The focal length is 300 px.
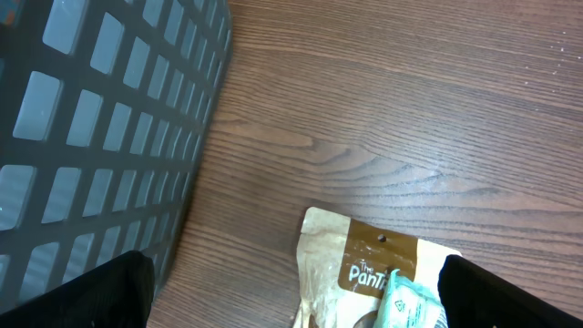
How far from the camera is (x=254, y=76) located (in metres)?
0.321

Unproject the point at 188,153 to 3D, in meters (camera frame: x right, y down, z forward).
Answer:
(-0.093, -0.010, 0.264)

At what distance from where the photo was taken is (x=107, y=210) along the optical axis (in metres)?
0.167

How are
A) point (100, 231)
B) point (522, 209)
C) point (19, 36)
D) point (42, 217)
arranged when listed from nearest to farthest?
point (19, 36), point (42, 217), point (100, 231), point (522, 209)

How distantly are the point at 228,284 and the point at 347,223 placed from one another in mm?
142

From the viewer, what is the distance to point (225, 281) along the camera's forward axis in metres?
0.312

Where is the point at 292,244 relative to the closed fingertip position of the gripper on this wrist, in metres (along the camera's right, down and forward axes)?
(0.001, 0.048, 0.209)

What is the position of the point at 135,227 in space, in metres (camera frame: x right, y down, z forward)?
(-0.109, 0.043, 0.204)

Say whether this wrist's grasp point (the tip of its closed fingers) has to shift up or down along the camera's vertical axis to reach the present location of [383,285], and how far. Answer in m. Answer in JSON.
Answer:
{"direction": "down", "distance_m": 0.072}

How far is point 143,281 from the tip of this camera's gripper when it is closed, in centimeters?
4.8

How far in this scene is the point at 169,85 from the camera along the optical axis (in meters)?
0.198

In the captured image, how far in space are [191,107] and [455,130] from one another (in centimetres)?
24.8

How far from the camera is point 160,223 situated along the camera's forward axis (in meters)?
0.244

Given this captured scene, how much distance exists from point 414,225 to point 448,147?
8.4cm

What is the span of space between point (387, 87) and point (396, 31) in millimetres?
60

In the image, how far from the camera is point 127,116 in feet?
0.530

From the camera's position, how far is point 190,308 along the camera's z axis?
315 millimetres

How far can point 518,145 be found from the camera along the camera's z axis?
0.926ft

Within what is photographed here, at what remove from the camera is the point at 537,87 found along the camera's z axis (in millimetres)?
283

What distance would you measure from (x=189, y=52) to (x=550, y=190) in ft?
1.117

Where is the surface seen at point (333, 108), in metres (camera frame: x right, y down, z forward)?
(0.043, -0.058, 0.308)

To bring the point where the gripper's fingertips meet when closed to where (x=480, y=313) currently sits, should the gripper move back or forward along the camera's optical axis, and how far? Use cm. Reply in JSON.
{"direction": "back", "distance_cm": 2.0}

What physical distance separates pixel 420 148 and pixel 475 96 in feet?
0.247

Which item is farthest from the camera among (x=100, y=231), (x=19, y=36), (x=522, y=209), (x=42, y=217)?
(x=522, y=209)

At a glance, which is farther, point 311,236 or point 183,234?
point 183,234

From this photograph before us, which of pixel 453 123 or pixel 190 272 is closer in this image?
pixel 453 123

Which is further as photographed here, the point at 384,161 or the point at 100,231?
the point at 384,161
